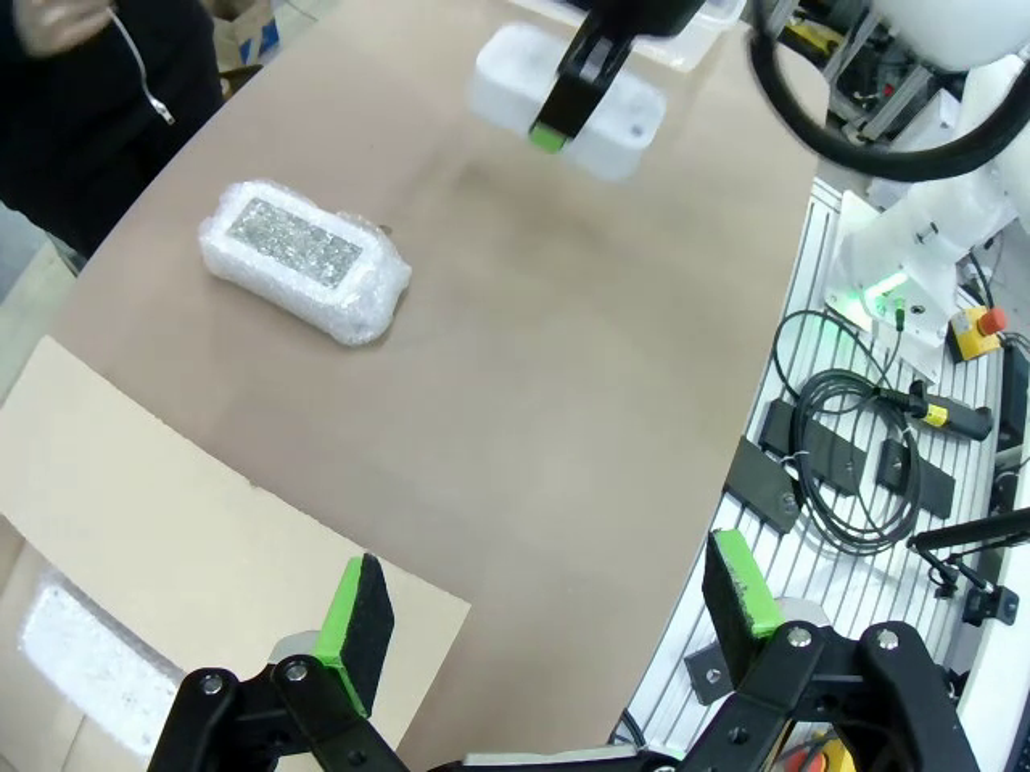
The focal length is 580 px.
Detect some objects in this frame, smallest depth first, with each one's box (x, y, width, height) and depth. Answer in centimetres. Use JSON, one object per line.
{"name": "cardboard box", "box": [0, 338, 468, 434], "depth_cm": 28.7}
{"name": "white plastic box", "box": [467, 23, 199, 159], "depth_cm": 36.4}
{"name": "bubble-wrapped package", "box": [200, 180, 212, 166], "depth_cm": 41.2}
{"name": "red emergency stop button", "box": [977, 307, 30, 29], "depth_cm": 65.6}
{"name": "cardboard box", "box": [214, 0, 66, 72], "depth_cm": 151.4}

